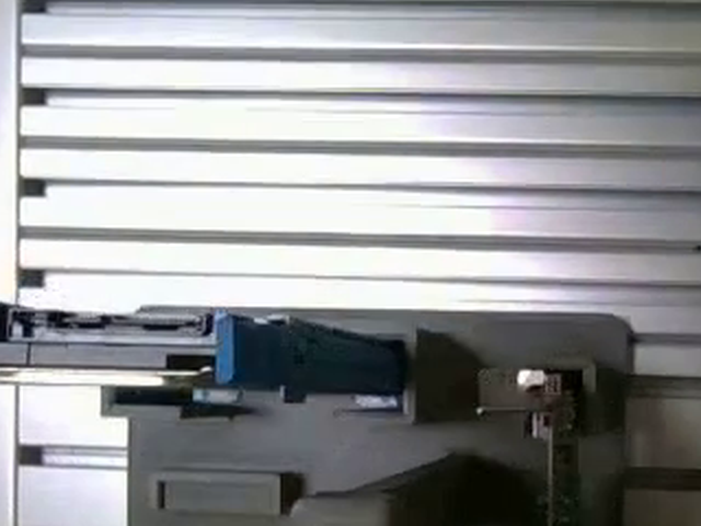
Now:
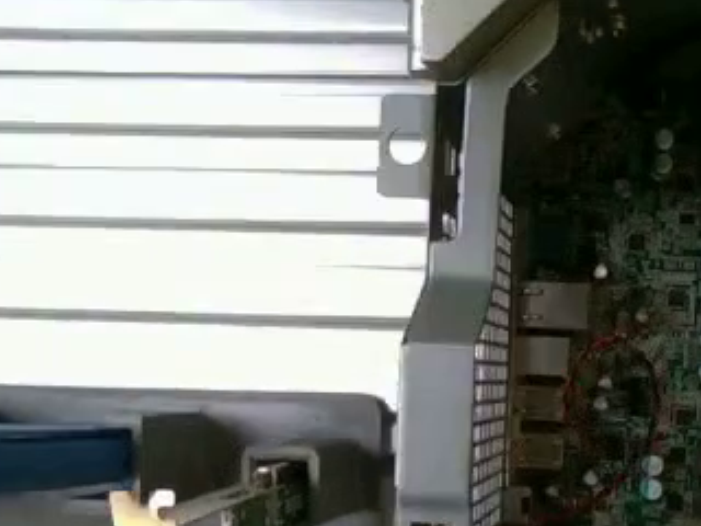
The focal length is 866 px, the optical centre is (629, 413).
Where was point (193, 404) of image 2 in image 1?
[447, 324]
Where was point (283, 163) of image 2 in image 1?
[531, 85]
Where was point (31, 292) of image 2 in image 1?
[274, 215]
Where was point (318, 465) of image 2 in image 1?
[594, 374]
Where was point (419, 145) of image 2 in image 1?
out of view
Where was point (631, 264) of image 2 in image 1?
out of view
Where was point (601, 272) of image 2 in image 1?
out of view
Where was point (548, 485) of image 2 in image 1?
out of view
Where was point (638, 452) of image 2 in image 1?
out of view
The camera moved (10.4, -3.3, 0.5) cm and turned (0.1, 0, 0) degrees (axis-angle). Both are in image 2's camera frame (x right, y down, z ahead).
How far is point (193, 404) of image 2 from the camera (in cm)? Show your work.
In image 1: (447, 324)
Lens distortion: small
Without the rotation = (447, 324) rotated by (-0.1, 0, 0) degrees = (447, 326)
Disparity in x = 447 − 193 = 254 px
Pixels from centre = 447 − 629 = -182 px
Depth = (focal length × move right − pixels from centre × move ahead) ÷ disparity = (866 × 10.4 − (-182) × 0.5) ÷ 254 = (9006.4 − (-91)) ÷ 254 = 9097.4 ÷ 254 = 35.8 cm
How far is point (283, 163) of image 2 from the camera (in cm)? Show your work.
In image 1: (531, 85)
Lens distortion: small
Without the rotation = (531, 85) rotated by (-0.1, 0, 0) degrees = (531, 87)
Disparity in x = 531 − 283 = 248 px
Pixels from centre = 531 − 629 = -98 px
Depth = (focal length × move right − pixels from centre × move ahead) ÷ disparity = (866 × 10.4 − (-98) × 0.5) ÷ 248 = (9006.4 − (-49)) ÷ 248 = 9055.4 ÷ 248 = 36.5 cm
